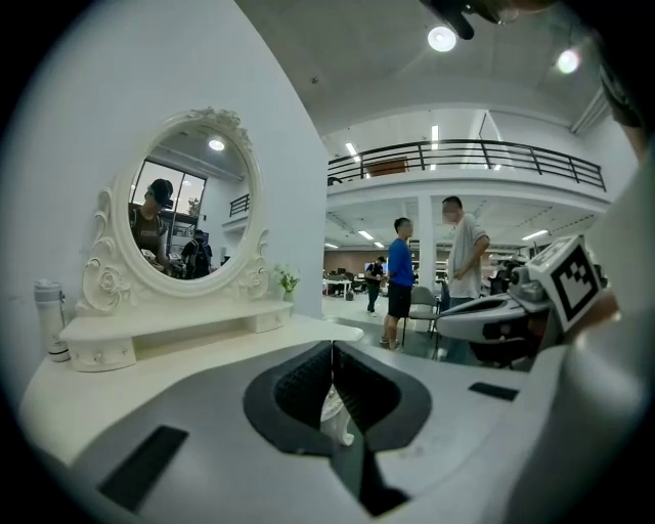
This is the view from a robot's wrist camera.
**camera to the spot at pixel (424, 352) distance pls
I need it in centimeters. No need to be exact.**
approximately 163 cm

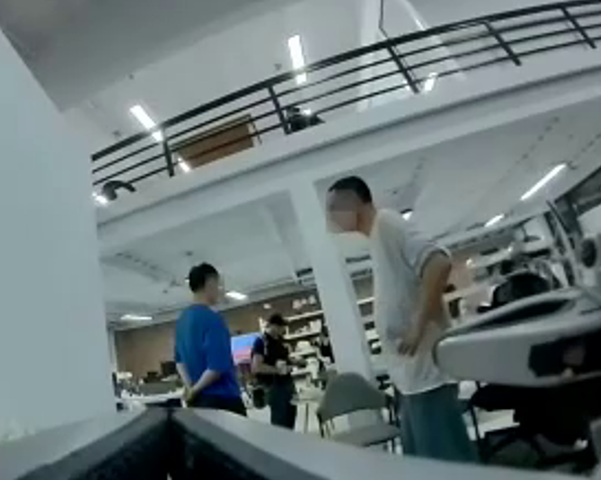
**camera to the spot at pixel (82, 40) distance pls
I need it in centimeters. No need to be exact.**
approximately 357 cm

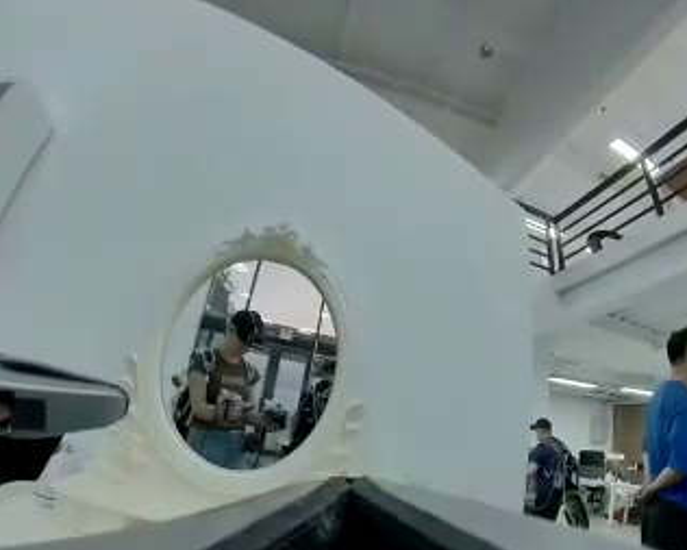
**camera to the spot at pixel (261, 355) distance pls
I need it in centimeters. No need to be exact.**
approximately 85 cm

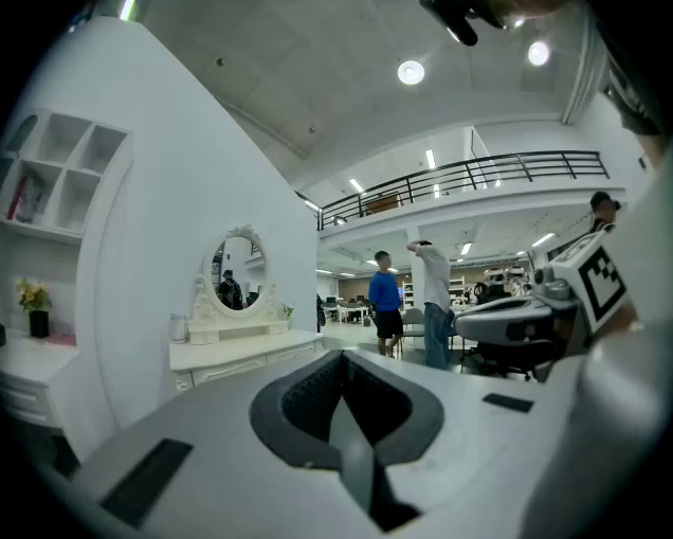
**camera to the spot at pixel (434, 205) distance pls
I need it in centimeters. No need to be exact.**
approximately 269 cm

